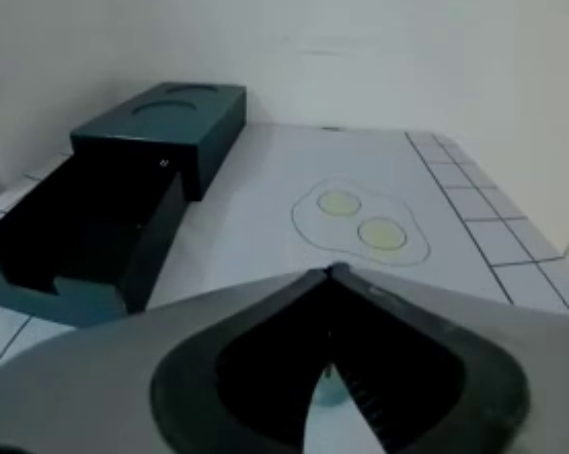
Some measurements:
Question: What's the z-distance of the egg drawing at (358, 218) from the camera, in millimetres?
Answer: About 308 millimetres from the camera.

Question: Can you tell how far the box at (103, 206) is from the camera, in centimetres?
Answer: The camera is 31.0 centimetres from the box at (103, 206).

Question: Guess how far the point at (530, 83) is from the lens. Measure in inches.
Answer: It's about 16.3 inches away.

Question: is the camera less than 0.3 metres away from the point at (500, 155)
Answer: no

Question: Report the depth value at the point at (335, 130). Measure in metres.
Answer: Close to 0.487 metres.

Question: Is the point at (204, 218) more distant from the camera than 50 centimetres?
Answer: no

